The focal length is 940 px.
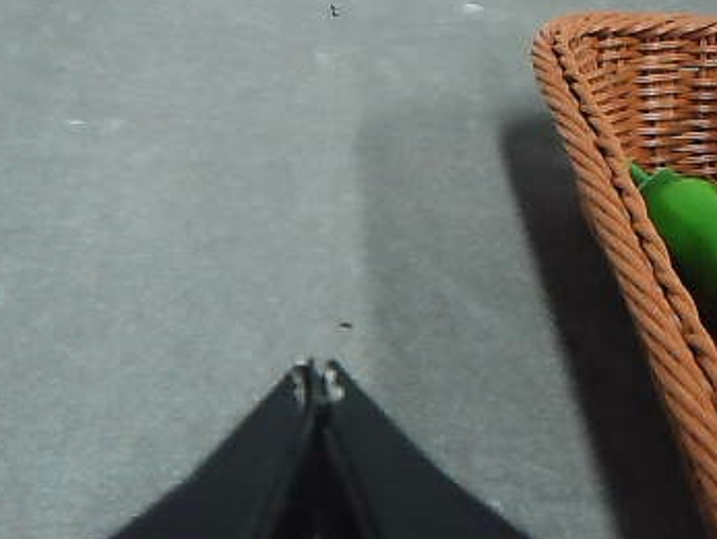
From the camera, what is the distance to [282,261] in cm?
33.1

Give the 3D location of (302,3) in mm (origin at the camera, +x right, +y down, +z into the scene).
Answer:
(-30, -145, 499)

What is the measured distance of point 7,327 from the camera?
0.970ft

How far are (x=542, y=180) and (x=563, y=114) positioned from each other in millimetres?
80

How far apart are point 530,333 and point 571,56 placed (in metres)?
0.100

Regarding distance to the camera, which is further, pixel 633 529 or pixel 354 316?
pixel 354 316

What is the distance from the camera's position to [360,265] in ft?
1.093

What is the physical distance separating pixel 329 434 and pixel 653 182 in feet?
0.756

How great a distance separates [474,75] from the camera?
1.472 ft

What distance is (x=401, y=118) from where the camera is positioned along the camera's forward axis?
41.3 cm

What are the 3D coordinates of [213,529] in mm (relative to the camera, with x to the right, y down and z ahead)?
(-13, 24, 87)

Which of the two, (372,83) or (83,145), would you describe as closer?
(83,145)

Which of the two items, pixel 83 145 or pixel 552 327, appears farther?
pixel 83 145

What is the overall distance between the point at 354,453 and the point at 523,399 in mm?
194

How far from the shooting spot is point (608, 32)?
0.354m

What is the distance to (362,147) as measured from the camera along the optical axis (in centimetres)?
39.2

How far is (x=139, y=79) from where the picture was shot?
0.422m
